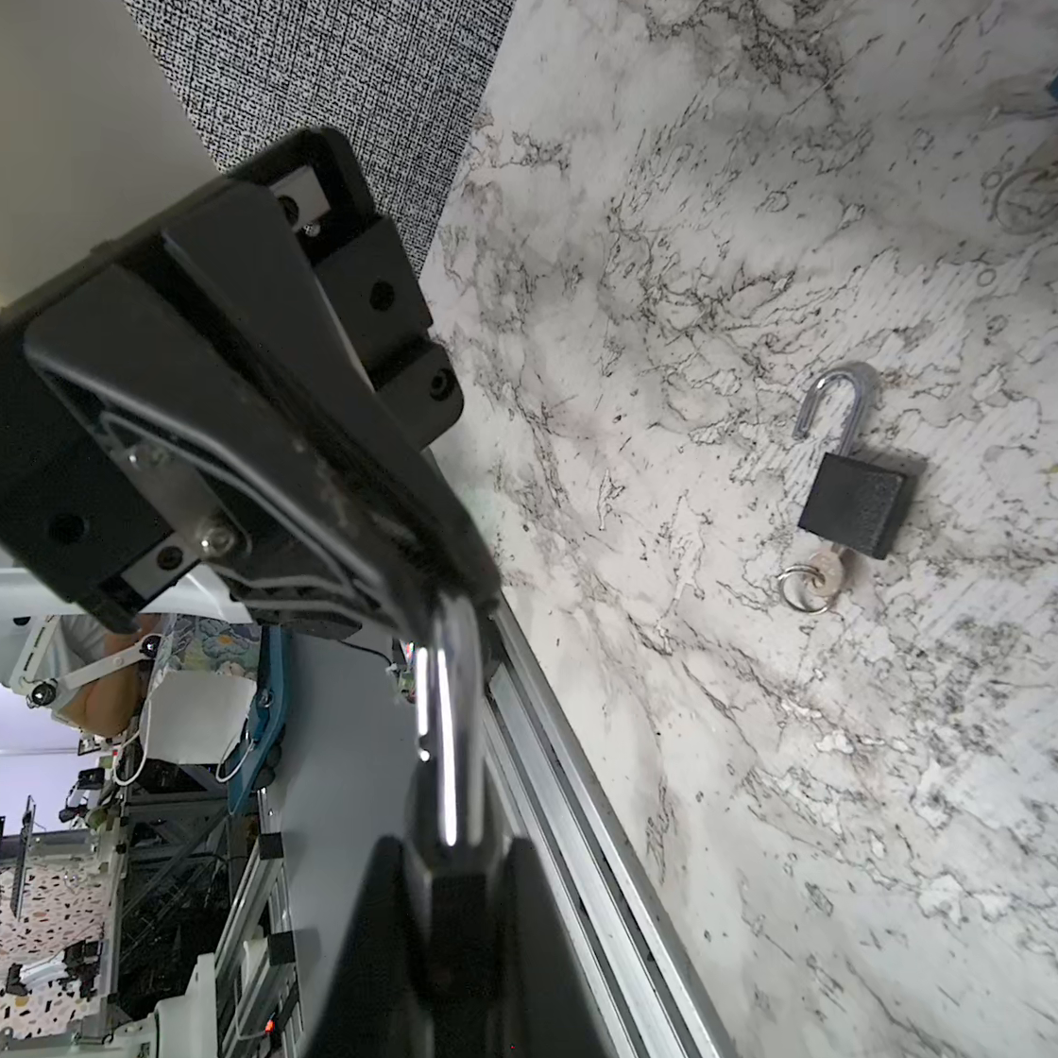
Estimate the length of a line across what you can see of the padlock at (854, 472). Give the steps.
Actual span: about 6.7 cm
Opposite edges: (850, 363), (857, 551)
Span in pixels = sqrt((857 - 850)^2 + (551 - 363)^2) = 188 px
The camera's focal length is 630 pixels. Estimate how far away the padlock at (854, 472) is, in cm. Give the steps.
Depth = focal length * actual span / span in pixels = 630 * 6.7 / 188 = 22.5 cm
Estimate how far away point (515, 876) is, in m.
0.081
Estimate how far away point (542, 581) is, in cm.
38.9
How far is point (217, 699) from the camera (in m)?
0.845
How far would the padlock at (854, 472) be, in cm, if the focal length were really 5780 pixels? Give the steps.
Depth = focal length * actual span / span in pixels = 5780 * 6.7 / 188 = 206.0 cm
